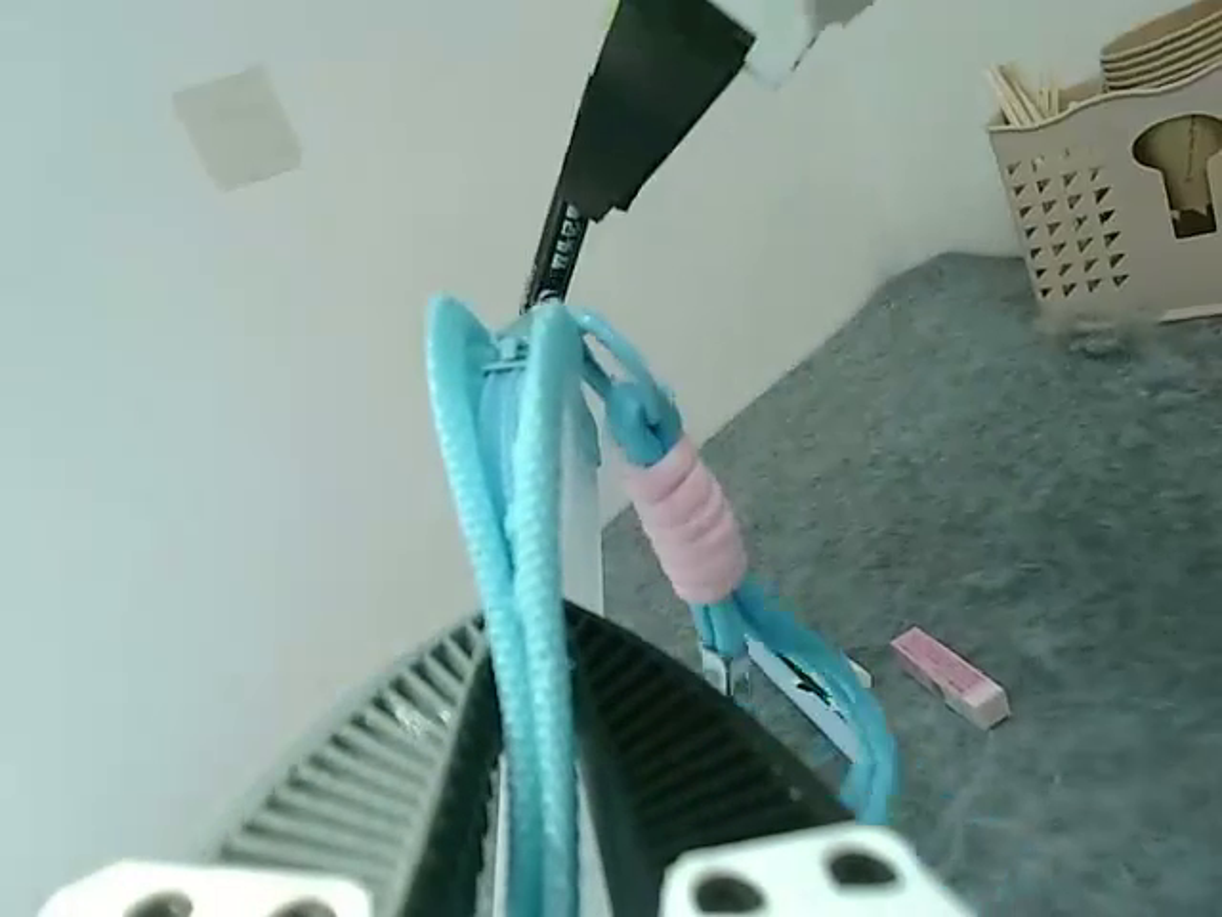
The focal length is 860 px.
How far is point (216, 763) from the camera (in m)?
0.53
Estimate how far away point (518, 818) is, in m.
0.10
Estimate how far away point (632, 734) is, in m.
0.10
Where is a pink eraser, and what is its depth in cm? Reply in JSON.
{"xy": [949, 675], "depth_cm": 37.8}
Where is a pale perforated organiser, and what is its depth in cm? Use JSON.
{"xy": [1119, 170], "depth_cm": 52.4}
